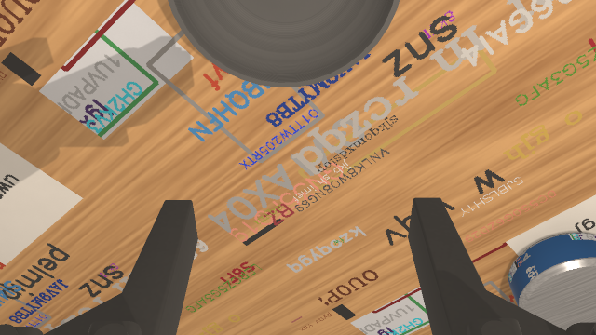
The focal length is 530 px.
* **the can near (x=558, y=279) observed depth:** 39.4 centimeters
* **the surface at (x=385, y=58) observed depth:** 32.3 centimeters
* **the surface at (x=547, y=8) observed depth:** 30.5 centimeters
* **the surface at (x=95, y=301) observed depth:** 46.2 centimeters
